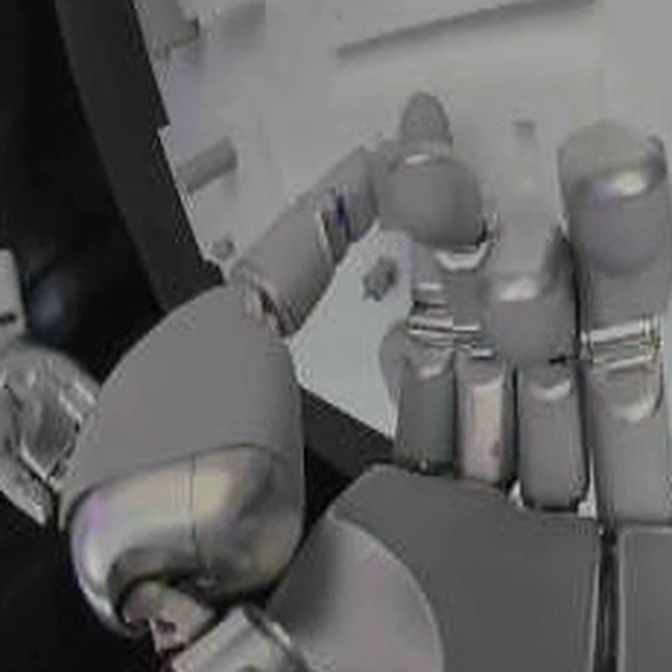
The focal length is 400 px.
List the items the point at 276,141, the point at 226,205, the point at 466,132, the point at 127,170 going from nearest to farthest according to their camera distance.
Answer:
1. the point at 466,132
2. the point at 276,141
3. the point at 226,205
4. the point at 127,170

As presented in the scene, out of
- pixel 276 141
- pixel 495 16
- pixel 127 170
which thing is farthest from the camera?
pixel 127 170

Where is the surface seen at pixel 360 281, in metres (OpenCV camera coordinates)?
(0.014, -0.024, 0.227)

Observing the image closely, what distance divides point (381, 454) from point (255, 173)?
209mm

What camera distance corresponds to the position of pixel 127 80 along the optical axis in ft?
1.13

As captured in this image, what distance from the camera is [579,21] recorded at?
89 millimetres

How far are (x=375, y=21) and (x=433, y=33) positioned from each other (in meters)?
0.02

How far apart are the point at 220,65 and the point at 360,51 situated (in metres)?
0.11

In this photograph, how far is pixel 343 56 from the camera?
155mm

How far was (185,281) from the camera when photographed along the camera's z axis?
466 millimetres

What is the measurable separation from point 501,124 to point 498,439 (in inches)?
3.23

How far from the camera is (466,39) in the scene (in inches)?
4.61

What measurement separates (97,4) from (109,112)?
0.12m

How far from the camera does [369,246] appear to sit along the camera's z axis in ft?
0.67

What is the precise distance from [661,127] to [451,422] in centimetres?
9.7

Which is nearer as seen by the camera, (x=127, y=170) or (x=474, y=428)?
(x=474, y=428)

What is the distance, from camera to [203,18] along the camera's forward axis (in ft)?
0.58

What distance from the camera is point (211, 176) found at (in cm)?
22.2

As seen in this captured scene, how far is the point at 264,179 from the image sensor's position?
0.732ft

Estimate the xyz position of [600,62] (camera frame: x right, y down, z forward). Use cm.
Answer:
(8.0, -6.4, 9.1)

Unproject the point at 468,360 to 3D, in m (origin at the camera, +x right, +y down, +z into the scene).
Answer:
(0.034, 0.006, 0.099)

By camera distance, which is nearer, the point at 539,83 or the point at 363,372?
the point at 539,83

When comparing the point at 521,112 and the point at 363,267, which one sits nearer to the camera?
the point at 521,112
